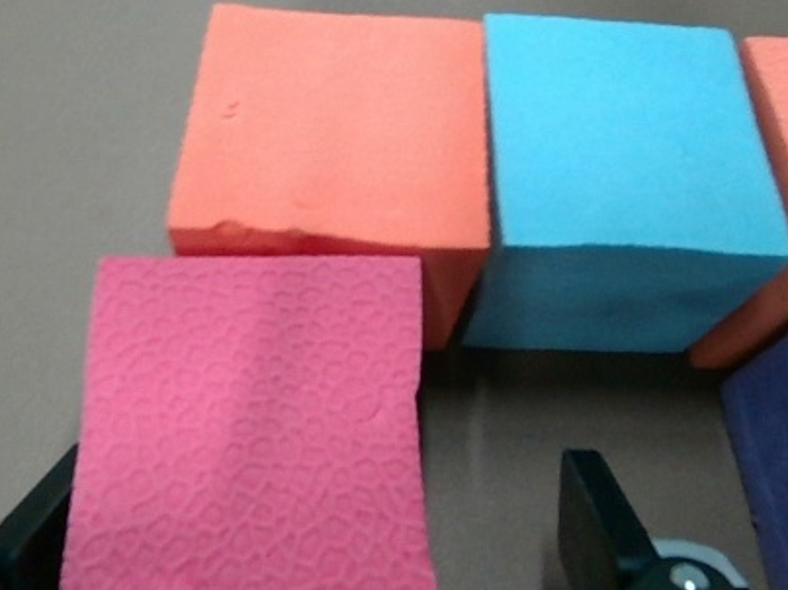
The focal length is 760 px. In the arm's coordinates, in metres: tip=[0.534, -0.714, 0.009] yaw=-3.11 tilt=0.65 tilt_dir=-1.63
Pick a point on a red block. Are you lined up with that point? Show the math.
Red block: pixel (249, 436)
Going straight down, the gripper lands at: (339, 488)
Gap right in the picture ≈ -0.014 m
Gap up in the picture ≈ -0.002 m
Picture right, in the arm's axes = (cos(yaw), sin(yaw)) = (cos(-3.11), sin(-3.11)) = (-1.000, -0.032)
Picture up, in the arm's axes = (-sin(yaw), cos(yaw)) = (0.032, -1.000)
Move = gap right × picture right + gap up × picture up = -0.014 × (-1.000, -0.032) + (-0.002) × (0.032, -1.000) = (0.014, 0.002) m
Goal = tip + move = (0.534, -0.714) + (0.014, 0.002) = (0.548, -0.712) m
Length of the move = √(0.014² + 0.002²) = 0.014 m
Lined up (within 0.02 m)? 0.014 < 0.02, so yes
